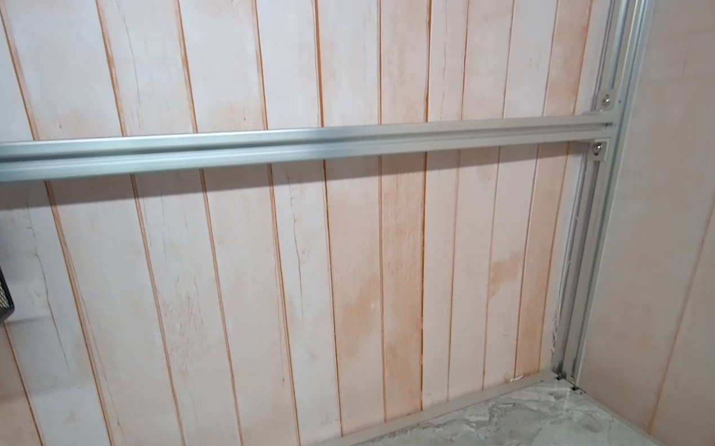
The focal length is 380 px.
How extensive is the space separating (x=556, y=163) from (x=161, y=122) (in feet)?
1.719

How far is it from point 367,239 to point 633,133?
400mm

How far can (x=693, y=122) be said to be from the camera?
510 millimetres

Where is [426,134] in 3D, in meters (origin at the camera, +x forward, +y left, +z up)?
(0.453, -0.076, 0.091)

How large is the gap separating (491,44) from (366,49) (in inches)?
6.62

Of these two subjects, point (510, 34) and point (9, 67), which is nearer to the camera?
point (9, 67)

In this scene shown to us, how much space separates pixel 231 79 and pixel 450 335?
42.7 centimetres

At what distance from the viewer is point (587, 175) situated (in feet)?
1.954

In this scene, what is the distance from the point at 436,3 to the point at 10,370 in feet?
1.925

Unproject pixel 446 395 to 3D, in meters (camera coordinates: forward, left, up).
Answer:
(0.575, -0.136, -0.253)

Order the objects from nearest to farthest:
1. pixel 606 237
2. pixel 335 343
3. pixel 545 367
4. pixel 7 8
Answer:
1. pixel 7 8
2. pixel 335 343
3. pixel 606 237
4. pixel 545 367

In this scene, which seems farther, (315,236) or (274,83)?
(315,236)

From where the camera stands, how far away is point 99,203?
36.4cm

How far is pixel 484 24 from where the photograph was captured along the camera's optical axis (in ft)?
1.641

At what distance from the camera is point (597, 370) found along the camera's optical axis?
61.7 cm

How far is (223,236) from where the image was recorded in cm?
41.4

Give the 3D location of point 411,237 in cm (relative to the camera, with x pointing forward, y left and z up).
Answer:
(50.8, -6.9, -2.1)

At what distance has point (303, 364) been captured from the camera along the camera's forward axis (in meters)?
0.472

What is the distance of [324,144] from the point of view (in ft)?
1.339

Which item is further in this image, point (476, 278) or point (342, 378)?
point (476, 278)

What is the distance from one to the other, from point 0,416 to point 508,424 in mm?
606

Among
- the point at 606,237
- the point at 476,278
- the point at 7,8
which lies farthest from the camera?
the point at 606,237

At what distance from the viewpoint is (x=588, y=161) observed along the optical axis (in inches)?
23.36
